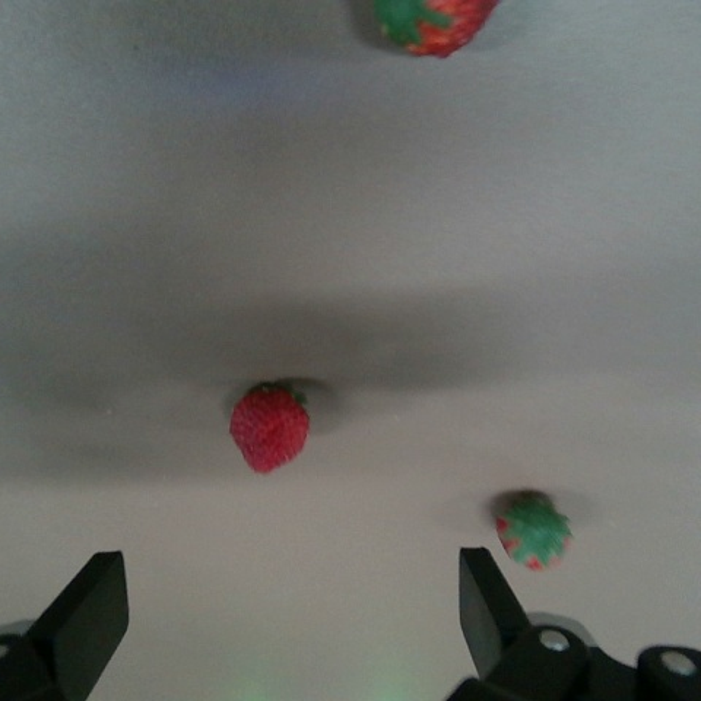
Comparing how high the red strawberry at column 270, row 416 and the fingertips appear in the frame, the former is higher.
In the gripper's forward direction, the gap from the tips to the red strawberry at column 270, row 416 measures 64mm.
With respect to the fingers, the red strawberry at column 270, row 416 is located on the left.
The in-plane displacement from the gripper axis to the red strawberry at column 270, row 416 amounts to 12mm to the left and 27mm up.
